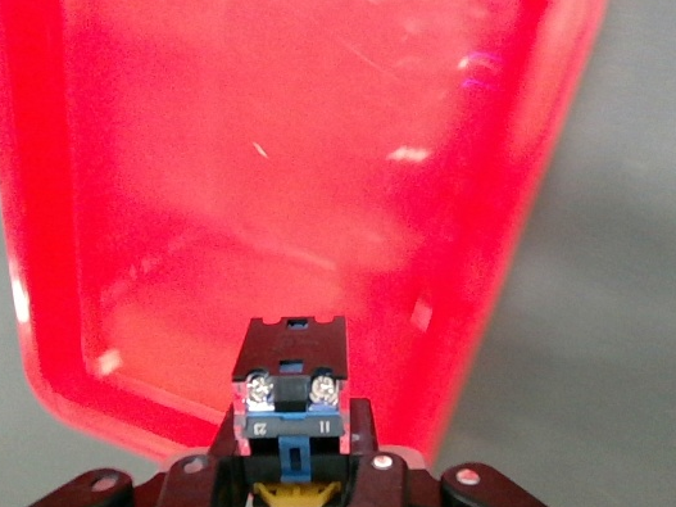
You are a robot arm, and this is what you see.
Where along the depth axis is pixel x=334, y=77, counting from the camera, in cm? 22.5cm
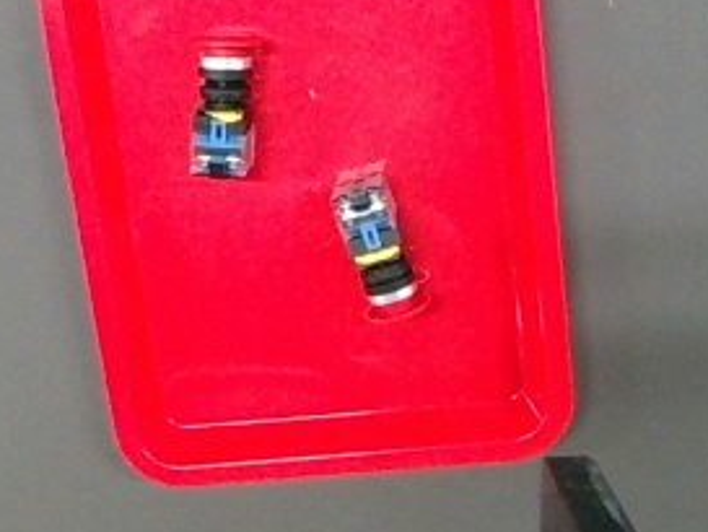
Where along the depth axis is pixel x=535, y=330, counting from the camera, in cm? 57.8cm
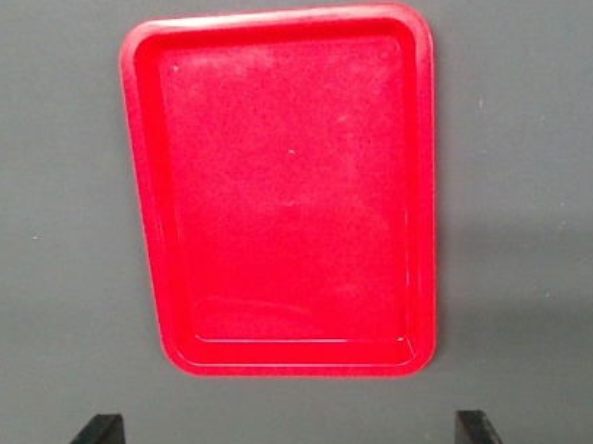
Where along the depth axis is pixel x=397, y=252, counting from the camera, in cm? 52.2cm
